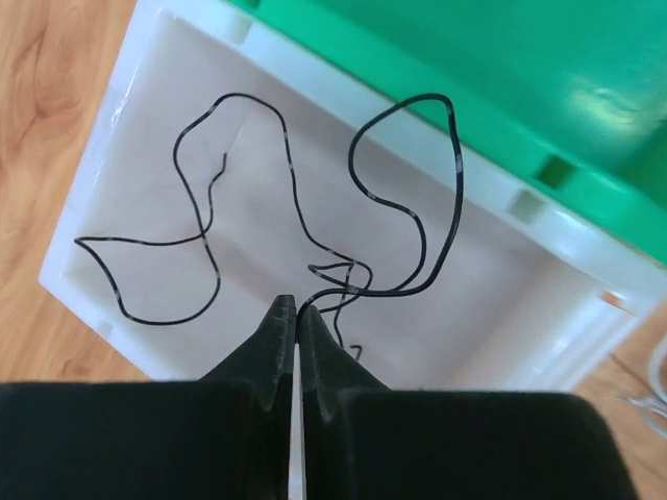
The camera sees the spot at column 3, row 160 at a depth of 259 millimetres.
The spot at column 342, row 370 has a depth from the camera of 88 millimetres.
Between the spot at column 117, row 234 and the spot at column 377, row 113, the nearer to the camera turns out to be the spot at column 377, row 113.
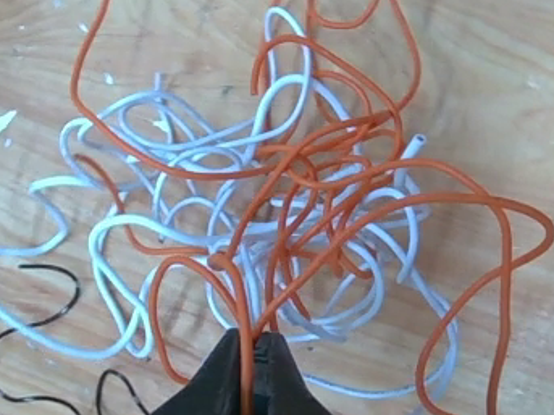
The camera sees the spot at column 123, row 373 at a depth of 240 millimetres.
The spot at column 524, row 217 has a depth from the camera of 210 millimetres.
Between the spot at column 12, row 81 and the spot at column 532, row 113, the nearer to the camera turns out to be the spot at column 532, row 113.
